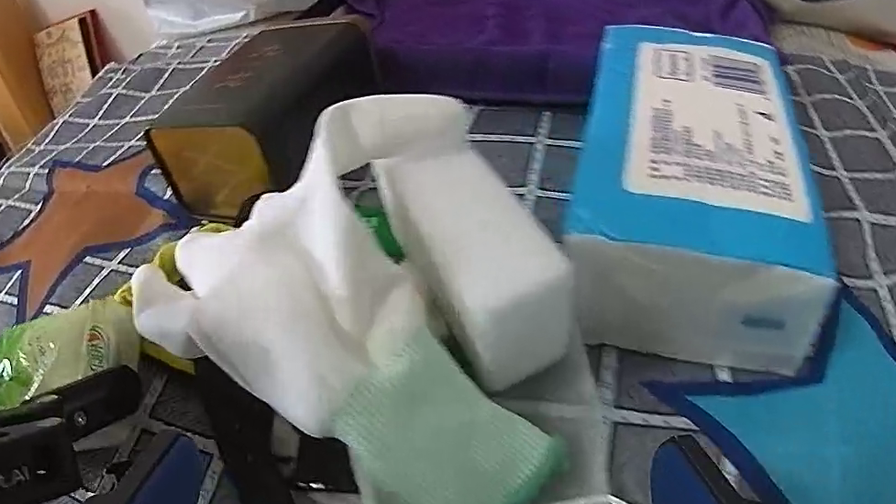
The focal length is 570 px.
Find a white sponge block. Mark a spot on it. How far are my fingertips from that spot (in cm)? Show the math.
Where the fingertips would meet: pixel (430, 434), depth ≈ 12.9 cm
White sponge block: pixel (492, 269), depth ≈ 15.0 cm
Ahead = object depth − fingertip depth = 15.0 − 12.9 = 2.1 cm
Right of the fingertips ≈ 1.7 cm
Down from the fingertips ≈ -3.9 cm
Straight-line distance = √(ahead² + right² + down²) = √(2.1² + 1.7² + (-3.9)²) = 4.7 cm
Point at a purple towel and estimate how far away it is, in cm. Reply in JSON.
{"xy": [461, 24], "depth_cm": 40.3}
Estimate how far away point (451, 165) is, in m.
0.17
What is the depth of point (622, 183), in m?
0.17
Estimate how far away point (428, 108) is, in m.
0.17
